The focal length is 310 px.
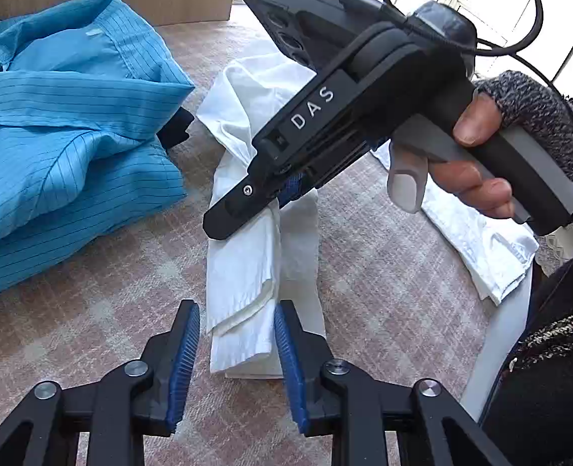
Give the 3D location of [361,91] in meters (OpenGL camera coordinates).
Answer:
(0.028, 0.049, -0.098)

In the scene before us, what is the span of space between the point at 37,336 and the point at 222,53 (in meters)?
0.34

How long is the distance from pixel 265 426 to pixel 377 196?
0.20 m

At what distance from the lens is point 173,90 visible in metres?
0.16

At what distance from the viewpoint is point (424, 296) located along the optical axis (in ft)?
0.72

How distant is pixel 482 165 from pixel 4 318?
0.24 metres

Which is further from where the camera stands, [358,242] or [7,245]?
[358,242]

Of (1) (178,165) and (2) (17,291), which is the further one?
(1) (178,165)

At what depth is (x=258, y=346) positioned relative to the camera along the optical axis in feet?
0.40

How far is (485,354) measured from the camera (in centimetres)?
21.3

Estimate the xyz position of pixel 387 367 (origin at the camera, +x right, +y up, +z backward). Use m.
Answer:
(0.066, -0.084, -0.175)

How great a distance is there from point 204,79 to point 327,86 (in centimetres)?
21.8

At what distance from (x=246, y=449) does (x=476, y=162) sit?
168mm

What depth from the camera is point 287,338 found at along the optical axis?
0.10m

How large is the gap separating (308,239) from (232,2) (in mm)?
541

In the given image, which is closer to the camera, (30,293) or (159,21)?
(30,293)

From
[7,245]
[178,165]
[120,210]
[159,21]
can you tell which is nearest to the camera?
[7,245]

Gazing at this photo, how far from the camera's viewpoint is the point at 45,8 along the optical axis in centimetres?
21.8

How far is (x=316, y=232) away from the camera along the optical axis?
202mm

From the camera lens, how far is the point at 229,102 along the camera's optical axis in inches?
7.51

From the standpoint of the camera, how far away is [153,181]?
159 millimetres

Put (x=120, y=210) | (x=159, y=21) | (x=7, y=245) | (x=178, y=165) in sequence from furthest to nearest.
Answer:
(x=159, y=21)
(x=178, y=165)
(x=120, y=210)
(x=7, y=245)

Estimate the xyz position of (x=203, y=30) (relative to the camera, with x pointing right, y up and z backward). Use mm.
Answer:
(-104, 279, -346)
